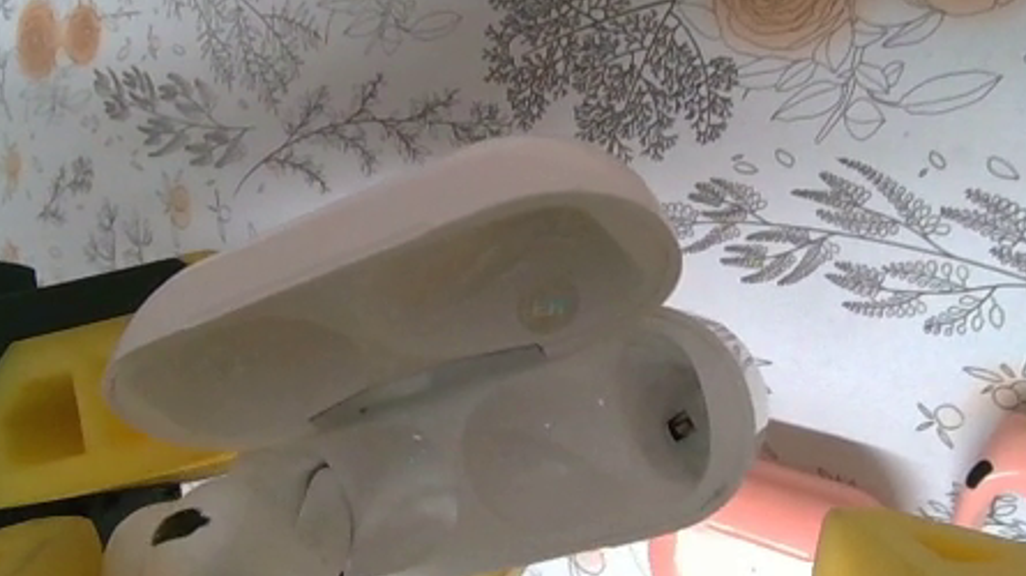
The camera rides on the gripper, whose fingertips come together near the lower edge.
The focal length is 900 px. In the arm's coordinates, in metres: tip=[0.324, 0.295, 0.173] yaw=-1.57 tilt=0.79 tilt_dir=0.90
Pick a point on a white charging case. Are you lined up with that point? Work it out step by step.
White charging case: at (466, 328)
Spot straight below the gripper: (460, 554)
Error right in the image ≈ 0.006 m
Error up in the image ≈ 0.025 m
Image right, in the arm's axes = (cos(yaw), sin(yaw)) = (cos(-1.57), sin(-1.57)) = (0.001, -1.000)
Image up, in the arm's axes = (-sin(yaw), cos(yaw)) = (1.000, 0.001)
Move = error right × image right + error up × image up = 0.006 × (0.001, -1.000) + 0.025 × (1.000, 0.001) = (0.025, -0.006) m
Target = tip + move = (0.324, 0.295) + (0.025, -0.006) = (0.349, 0.289) m
Length of the move = √(0.025² + (-0.006)²) = 0.026 m
Lined up (within 0.02 m)? 0.026 ≥ 0.02, so no
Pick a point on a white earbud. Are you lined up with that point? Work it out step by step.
White earbud: at (224, 554)
Spot straight below the gripper: (460, 554)
Error right in the image ≈ -0.012 m
Error up in the image ≈ 0.004 m
Image right, in the arm's axes = (cos(yaw), sin(yaw)) = (cos(-1.57), sin(-1.57)) = (0.001, -1.000)
Image up, in the arm's axes = (-sin(yaw), cos(yaw)) = (1.000, 0.001)
Move = error right × image right + error up × image up = -0.012 × (0.001, -1.000) + 0.004 × (1.000, 0.001) = (0.004, 0.012) m
Target = tip + move = (0.324, 0.295) + (0.004, 0.012) = (0.328, 0.307) m
Length of the move = √(0.004² + 0.012²) = 0.013 m
Lined up (within 0.02 m)? 0.013 < 0.02, so yes
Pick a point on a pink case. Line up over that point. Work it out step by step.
Pink case: at (755, 544)
Spot straight below the gripper: (460, 554)
Error right in the image ≈ -0.021 m (as if seen from straight overhead; perspective puts the point's pixel right of the landing spot)
Error up in the image ≈ -0.043 m
Image right, in the arm's axes = (cos(yaw), sin(yaw)) = (cos(-1.57), sin(-1.57)) = (0.001, -1.000)
Image up, in the arm's axes = (-sin(yaw), cos(yaw)) = (1.000, 0.001)
Move = error right × image right + error up × image up = -0.021 × (0.001, -1.000) + (-0.043) × (1.000, 0.001) = (-0.043, 0.021) m
Target = tip + move = (0.324, 0.295) + (-0.043, 0.021) = (0.281, 0.316) m
Length of the move = √((-0.043)² + 0.021²) = 0.048 m
Lined up before the move (within 0.02 m)? 0.048 ≥ 0.02, so no
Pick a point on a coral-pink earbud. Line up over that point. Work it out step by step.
Coral-pink earbud: at (1024, 466)
Spot straight below the gripper: (460, 554)
Error right in the image ≈ 0.035 m
Error up in the image ≈ -0.017 m (as if seen from straight overhead; perspective puts the point's pixel above the landing spot)
Image right, in the arm's axes = (cos(yaw), sin(yaw)) = (cos(-1.57), sin(-1.57)) = (0.001, -1.000)
Image up, in the arm's axes = (-sin(yaw), cos(yaw)) = (1.000, 0.001)
Move = error right × image right + error up × image up = 0.035 × (0.001, -1.000) + (-0.017) × (1.000, 0.001) = (-0.017, -0.035) m
Target = tip + move = (0.324, 0.295) + (-0.017, -0.035) = (0.307, 0.260) m
Length of the move = √((-0.017)² + (-0.035)²) = 0.039 m
Lined up before the move (within 0.02 m)? 0.039 ≥ 0.02, so no
